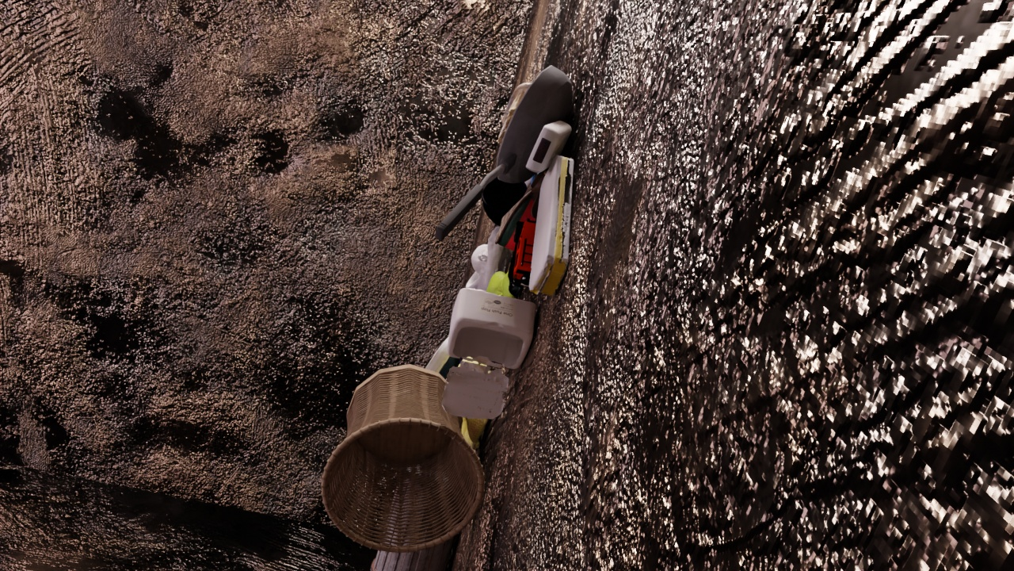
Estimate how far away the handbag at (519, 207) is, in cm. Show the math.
Opposite edges: (544, 170), (498, 244)
True size across the line of sight ≈ 12.9 cm
Size in pixels = √((544 − 498)² + (244 − 170)²) = 87 px
Focal length ≈ 730 px
Depth = focal length × true size ÷ size in pixels = 730 × 12.9 ÷ 87 = 108.2 cm
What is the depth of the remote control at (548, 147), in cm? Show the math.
Opposite edges: (561, 120), (534, 173)
True size across the line of sight ≈ 7.9 cm
Size in pixels = √((561 − 534)² + (173 − 120)²) = 59 px
Depth = focal length × true size ÷ size in pixels = 730 × 7.9 ÷ 59 = 97.7 cm
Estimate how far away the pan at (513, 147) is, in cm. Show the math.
Opposite edges: (539, 73), (445, 236)
True size across the line of sight ≈ 25.7 cm
Size in pixels = √((539 − 445)² + (236 − 73)²) = 188 px
Depth = focal length × true size ÷ size in pixels = 730 × 25.7 ÷ 188 = 99.8 cm
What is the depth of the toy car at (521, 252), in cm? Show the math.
Opposite edges: (528, 220), (519, 283)
True size across the line of sight ≈ 8.3 cm
Size in pixels = √((528 − 519)² + (283 − 220)²) = 64 px
Depth = focal length × true size ÷ size in pixels = 730 × 8.3 ÷ 64 = 94.7 cm
